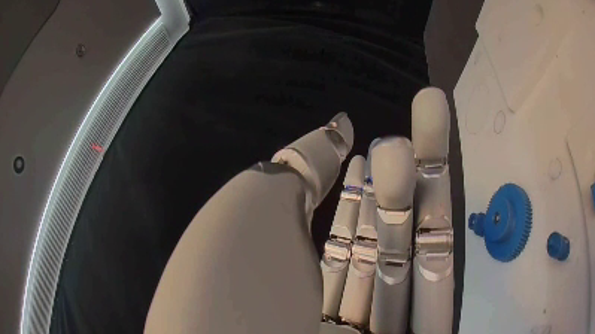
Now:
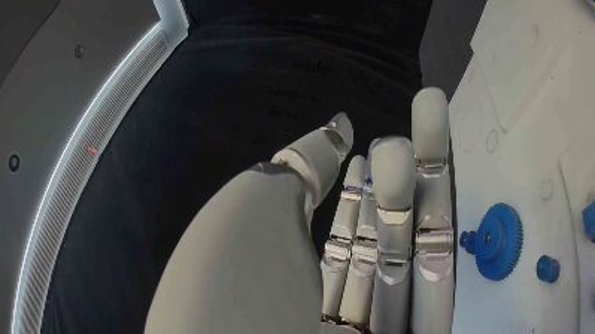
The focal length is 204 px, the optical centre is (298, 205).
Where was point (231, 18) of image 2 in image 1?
[233, 10]
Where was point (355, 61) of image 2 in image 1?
[359, 49]
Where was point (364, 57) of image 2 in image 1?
[368, 44]
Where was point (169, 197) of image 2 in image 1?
[175, 191]
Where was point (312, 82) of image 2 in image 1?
[316, 71]
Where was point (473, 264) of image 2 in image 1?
[482, 246]
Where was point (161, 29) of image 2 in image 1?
[163, 23]
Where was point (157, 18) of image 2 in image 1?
[158, 13]
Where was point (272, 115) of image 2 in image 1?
[276, 105]
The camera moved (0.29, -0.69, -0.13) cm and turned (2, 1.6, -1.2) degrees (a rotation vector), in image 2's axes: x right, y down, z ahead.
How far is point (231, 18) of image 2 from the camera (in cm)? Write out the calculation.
Match in image 1: (233, 10)
Lens distortion: too large to triangulate
Estimated depth ≈ 112.9 cm
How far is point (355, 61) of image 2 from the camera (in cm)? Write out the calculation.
Match in image 1: (359, 49)
Lens distortion: too large to triangulate
Estimated depth ≈ 89.8 cm
